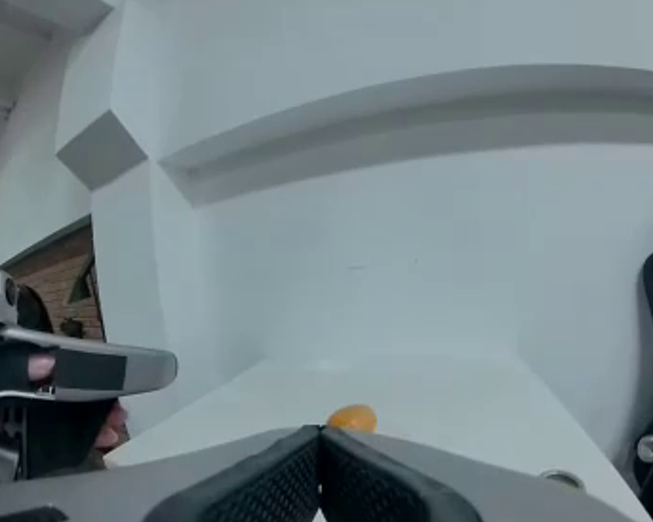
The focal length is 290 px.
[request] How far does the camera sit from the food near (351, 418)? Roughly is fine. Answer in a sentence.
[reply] Measured from the camera, the food near (351, 418) is 40 cm away.
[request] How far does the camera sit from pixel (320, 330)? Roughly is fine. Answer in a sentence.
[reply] Measured from the camera, pixel (320, 330) is 85 cm away.
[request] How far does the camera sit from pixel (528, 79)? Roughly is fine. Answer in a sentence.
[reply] Measured from the camera, pixel (528, 79) is 57 cm away.
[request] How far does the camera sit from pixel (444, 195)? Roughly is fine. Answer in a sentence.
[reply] Measured from the camera, pixel (444, 195) is 73 cm away.
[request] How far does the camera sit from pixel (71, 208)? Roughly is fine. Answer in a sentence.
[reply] Measured from the camera, pixel (71, 208) is 112 cm away.
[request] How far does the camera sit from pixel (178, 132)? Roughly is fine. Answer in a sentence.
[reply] Measured from the camera, pixel (178, 132) is 83 cm away.
